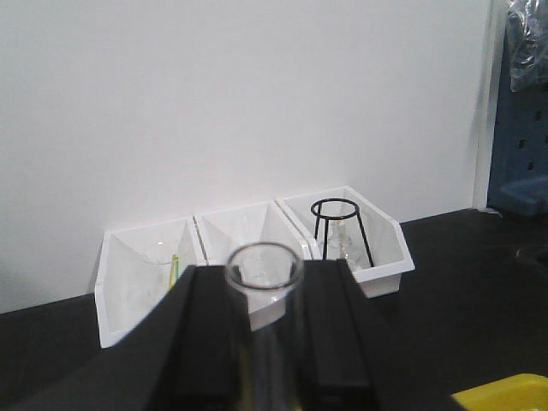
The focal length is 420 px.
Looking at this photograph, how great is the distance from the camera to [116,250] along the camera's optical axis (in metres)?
0.723

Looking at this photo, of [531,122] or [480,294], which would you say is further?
[531,122]

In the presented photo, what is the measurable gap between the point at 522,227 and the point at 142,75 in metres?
0.797

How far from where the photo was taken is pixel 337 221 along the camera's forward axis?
73.1 cm

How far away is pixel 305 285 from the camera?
0.100m

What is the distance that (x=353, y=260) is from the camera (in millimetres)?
754

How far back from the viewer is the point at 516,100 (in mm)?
880

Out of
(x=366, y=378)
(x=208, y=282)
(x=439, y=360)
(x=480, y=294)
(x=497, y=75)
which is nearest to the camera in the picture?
(x=366, y=378)

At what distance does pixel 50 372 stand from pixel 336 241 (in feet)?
1.600

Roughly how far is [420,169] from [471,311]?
343mm

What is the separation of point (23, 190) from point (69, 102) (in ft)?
0.541

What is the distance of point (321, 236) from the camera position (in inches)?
29.48

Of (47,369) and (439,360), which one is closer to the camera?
(439,360)

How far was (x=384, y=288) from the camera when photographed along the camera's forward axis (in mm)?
698

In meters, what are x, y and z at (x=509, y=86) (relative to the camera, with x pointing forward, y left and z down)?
(0.811, -0.465, -0.192)

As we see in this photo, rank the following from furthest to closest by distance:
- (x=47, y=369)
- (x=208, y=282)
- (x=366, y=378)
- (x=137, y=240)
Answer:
(x=137, y=240) → (x=47, y=369) → (x=208, y=282) → (x=366, y=378)

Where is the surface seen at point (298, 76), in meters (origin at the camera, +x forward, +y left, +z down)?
(0.763, -0.060, -0.201)

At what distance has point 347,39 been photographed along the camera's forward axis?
0.766 metres

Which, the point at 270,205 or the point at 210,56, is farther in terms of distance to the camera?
the point at 270,205

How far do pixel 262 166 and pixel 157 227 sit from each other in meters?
0.223

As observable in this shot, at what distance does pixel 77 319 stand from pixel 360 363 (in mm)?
744

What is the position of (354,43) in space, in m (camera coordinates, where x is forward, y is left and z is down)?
(0.772, -0.162, -0.264)

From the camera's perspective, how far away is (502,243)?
82.8 centimetres
